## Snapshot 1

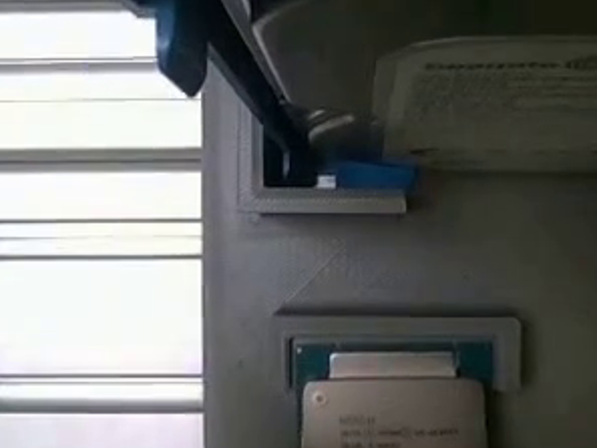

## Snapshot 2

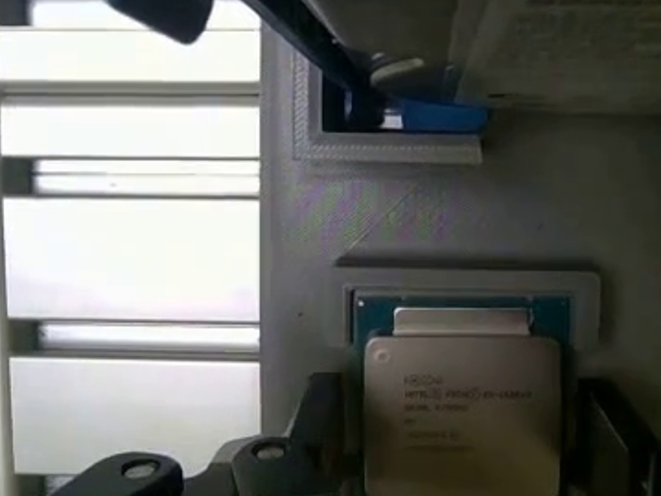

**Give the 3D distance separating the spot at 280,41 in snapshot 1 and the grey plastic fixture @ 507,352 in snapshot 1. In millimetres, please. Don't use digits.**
One hundred twenty-seven millimetres

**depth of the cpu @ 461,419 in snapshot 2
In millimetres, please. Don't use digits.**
One hundred fifty-four millimetres

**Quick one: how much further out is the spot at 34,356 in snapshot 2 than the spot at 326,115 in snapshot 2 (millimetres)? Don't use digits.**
Sixty-three millimetres

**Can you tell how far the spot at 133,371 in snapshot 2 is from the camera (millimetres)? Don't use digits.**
One hundred eighty-six millimetres

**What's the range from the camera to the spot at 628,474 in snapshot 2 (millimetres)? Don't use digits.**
One hundred sixteen millimetres

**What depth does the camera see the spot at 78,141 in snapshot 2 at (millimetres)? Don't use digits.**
One hundred seventy-eight millimetres

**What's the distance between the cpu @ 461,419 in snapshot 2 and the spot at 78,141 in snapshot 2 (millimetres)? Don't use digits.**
One hundred ten millimetres

